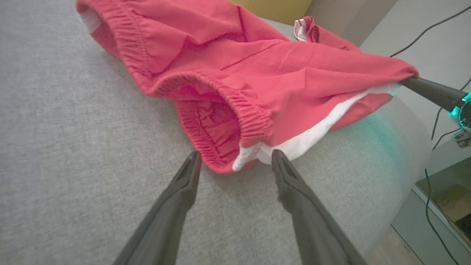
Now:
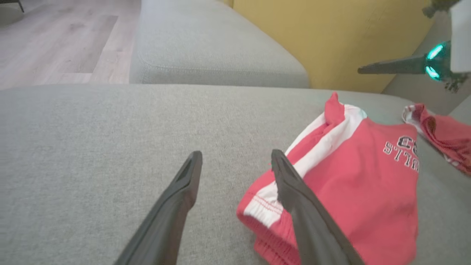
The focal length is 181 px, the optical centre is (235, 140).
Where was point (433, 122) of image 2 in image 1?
[317, 32]
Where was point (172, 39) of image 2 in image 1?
out of view
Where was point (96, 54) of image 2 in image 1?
out of view
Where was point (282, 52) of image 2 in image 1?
out of view
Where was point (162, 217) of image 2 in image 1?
on the gripper
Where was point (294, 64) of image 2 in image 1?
out of view
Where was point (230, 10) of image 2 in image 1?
out of view
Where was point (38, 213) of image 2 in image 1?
out of view
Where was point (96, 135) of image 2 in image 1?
out of view
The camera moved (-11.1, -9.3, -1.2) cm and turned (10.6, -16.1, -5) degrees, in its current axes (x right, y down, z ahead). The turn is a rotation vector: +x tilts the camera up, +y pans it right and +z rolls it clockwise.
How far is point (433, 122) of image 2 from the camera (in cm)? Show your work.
Match in image 1: (317, 32)
Lens distortion: too large to triangulate
Depth ~ 32.1 cm
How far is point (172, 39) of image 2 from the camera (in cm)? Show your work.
Match in image 1: out of view, so can't triangulate
Depth ~ 51.1 cm
